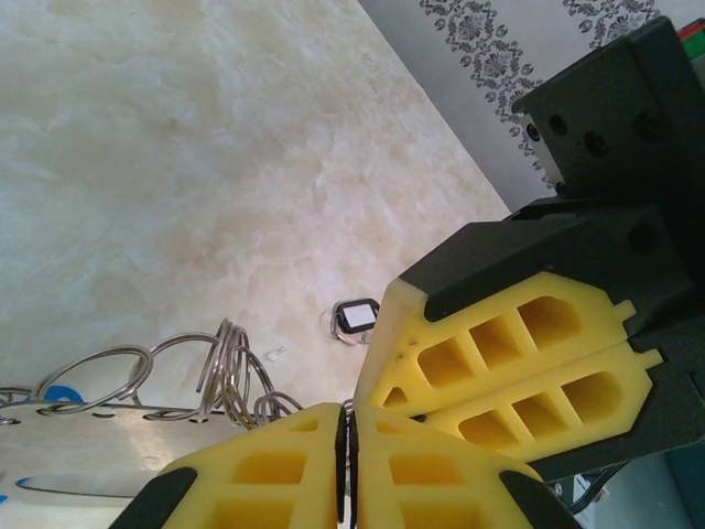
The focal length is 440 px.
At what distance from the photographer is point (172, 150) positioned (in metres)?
0.260

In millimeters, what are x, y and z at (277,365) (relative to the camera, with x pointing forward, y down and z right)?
(248, 55, -39)

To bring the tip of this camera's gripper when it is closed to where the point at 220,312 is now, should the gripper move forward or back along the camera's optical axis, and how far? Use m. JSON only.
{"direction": "forward", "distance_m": 0.144}

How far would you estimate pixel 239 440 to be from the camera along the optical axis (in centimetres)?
7.4

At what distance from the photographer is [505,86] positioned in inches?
23.14

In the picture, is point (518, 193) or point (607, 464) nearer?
point (607, 464)

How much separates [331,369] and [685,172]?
0.222m

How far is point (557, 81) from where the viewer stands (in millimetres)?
99

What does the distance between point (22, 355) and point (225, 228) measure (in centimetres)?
12.2

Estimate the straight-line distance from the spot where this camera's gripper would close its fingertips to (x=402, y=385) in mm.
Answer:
15

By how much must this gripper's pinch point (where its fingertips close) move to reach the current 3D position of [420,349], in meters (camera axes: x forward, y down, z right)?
(0.000, -0.017, 0.015)

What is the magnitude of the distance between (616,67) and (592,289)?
4.2cm

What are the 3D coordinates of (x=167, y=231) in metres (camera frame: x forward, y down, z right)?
(0.236, -0.020, -0.097)

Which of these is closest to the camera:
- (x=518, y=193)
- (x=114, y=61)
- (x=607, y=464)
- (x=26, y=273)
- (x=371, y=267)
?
(x=607, y=464)

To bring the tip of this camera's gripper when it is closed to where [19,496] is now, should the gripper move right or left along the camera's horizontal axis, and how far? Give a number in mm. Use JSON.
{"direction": "left", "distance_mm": 118}

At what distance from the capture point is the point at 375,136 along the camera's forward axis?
0.430 meters

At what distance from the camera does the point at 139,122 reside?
252mm

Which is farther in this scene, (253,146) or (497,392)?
(253,146)

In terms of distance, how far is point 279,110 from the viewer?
345 millimetres

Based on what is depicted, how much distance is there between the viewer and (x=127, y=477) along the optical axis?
0.175 metres

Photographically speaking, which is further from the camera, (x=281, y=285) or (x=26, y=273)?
(x=281, y=285)

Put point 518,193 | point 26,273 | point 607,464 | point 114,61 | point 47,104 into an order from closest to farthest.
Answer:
1. point 607,464
2. point 26,273
3. point 47,104
4. point 114,61
5. point 518,193

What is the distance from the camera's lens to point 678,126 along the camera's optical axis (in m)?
0.076

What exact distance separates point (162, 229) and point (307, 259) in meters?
0.099

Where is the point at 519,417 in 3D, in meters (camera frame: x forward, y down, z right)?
(0.096, 0.033, 0.039)

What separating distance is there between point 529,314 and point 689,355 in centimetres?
2.9

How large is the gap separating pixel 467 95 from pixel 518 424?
60.5 centimetres
